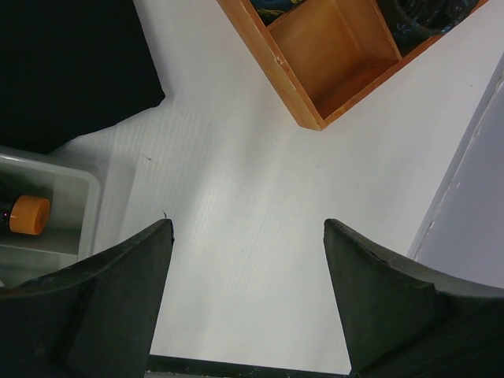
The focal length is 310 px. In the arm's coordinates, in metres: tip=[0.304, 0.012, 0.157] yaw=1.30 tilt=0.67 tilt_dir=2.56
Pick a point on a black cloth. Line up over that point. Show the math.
Black cloth: pixel (77, 70)
Where the gripper would land: (212, 168)
Gap right in the image ≈ -0.097 m
Gap up in the image ≈ 0.081 m
Image right, in the arm's axes = (cos(yaw), sin(yaw)) = (cos(1.30), sin(1.30)) = (0.267, 0.964)
Image up, in the arm's axes = (-sin(yaw), cos(yaw)) = (-0.964, 0.267)
Move = gap right · image right + gap up · image up = -0.097 · (0.267, 0.964) + 0.081 · (-0.964, 0.267) = (-0.104, -0.072) m
Target = tip + move = (0.304, 0.012) + (-0.104, -0.072) = (0.200, -0.060) m
Distance to move = √((-0.104)² + (-0.072)²) = 0.126 m
Already lined up (within 0.02 m)? 0.126 ≥ 0.02, so no
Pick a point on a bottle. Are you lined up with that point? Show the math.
Bottle: pixel (24, 213)
Where the gripper would land: (212, 168)
Gap right in the image ≈ -0.142 m
Gap up in the image ≈ -0.018 m
Image right, in the arm's axes = (cos(yaw), sin(yaw)) = (cos(1.30), sin(1.30)) = (0.267, 0.964)
Image up, in the arm's axes = (-sin(yaw), cos(yaw)) = (-0.964, 0.267)
Move = gap right · image right + gap up · image up = -0.142 · (0.267, 0.964) + (-0.018) · (-0.964, 0.267) = (-0.021, -0.142) m
Target = tip + move = (0.304, 0.012) + (-0.021, -0.142) = (0.283, -0.130) m
Distance to move = √((-0.021)² + (-0.142)²) = 0.144 m
Lined up (within 0.02 m)? 0.144 ≥ 0.02, so no
